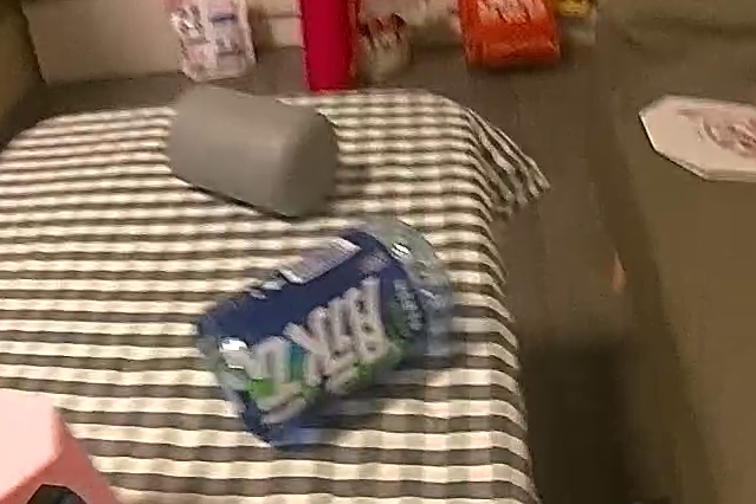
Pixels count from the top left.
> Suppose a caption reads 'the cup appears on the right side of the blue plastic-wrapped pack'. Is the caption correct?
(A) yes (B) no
B
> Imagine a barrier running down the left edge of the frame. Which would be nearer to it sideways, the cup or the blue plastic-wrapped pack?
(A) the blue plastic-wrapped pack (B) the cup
B
